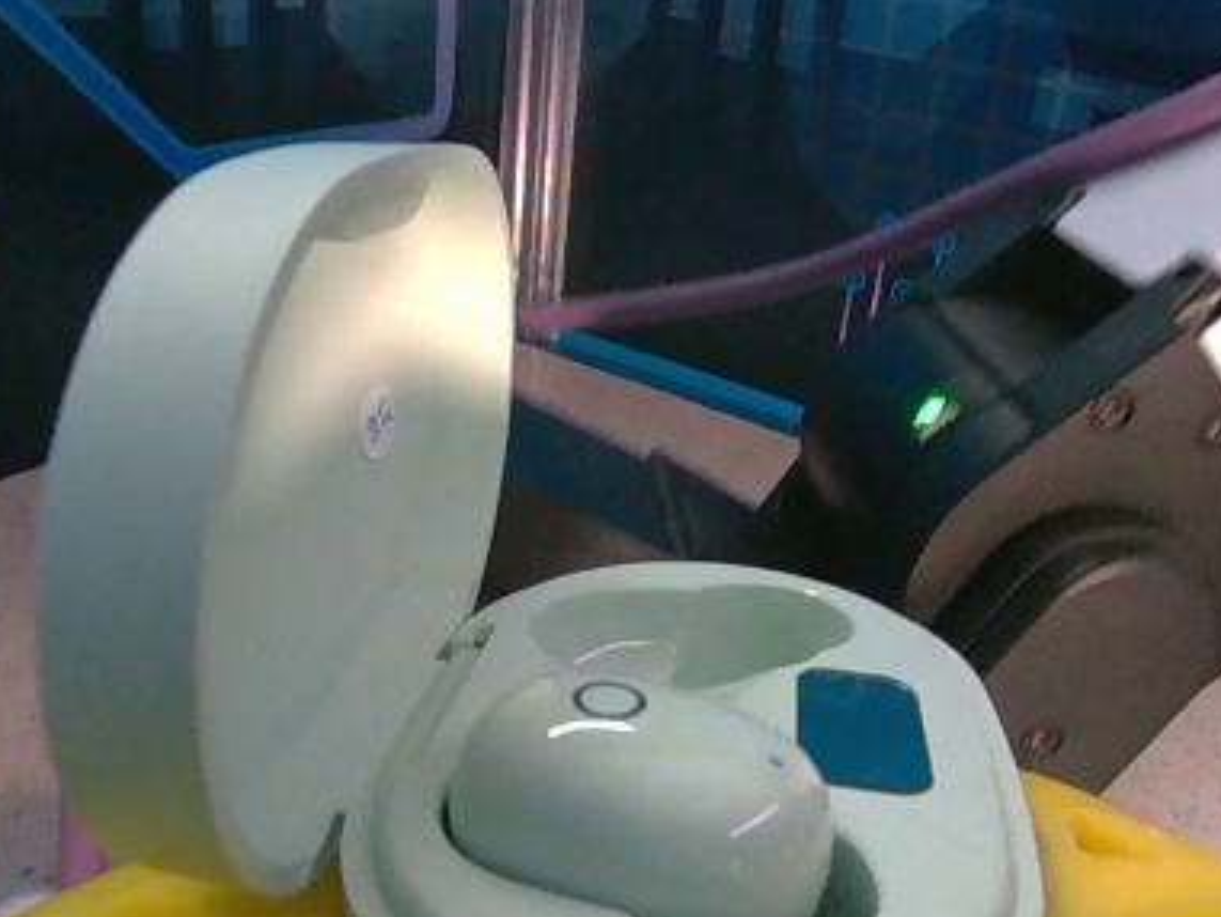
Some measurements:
Please estimate how far the lid near x=286, y=402 lies from the charging case near x=274, y=668. Use centimeters. Leave out the unit. 1.6
How far is the seated earbud from me, looking through this camera, in centimeters? Leave out the unit. 6.9
Do you know how wide the seated earbud is, in centimeters? Leave out the unit. 1.3
Measure the seated earbud for me, longest side. Use centimeters. Leave out the unit. 2.2
